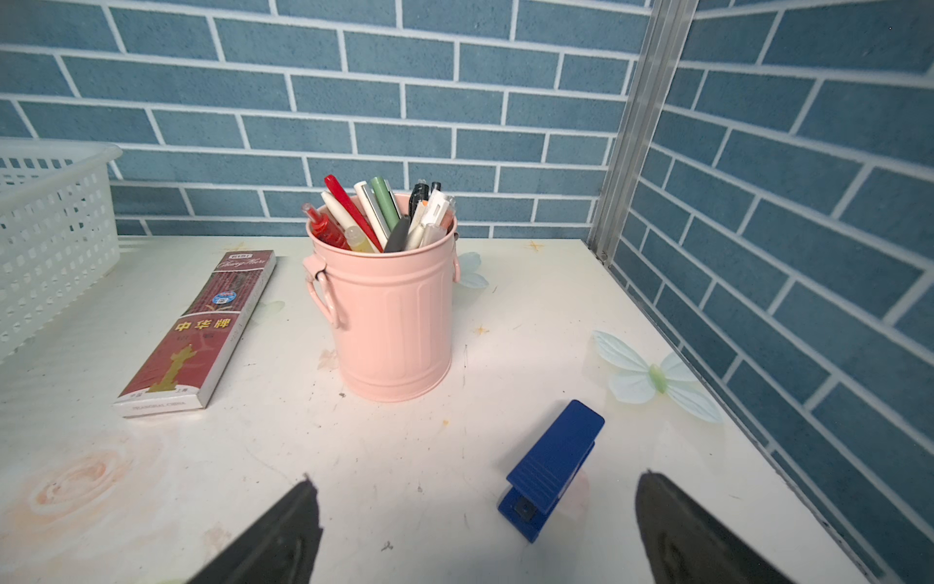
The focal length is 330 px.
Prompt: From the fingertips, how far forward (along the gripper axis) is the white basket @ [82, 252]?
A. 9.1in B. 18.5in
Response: A

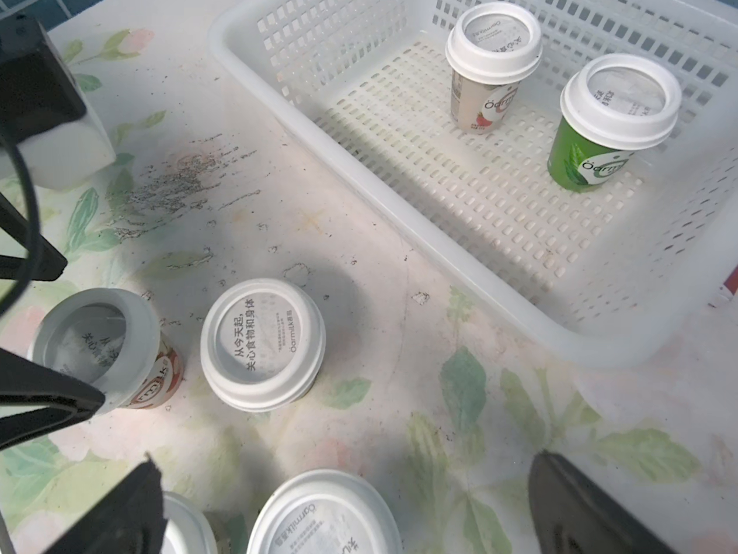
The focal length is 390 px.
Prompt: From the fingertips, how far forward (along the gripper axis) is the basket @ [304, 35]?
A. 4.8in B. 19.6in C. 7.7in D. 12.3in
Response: D

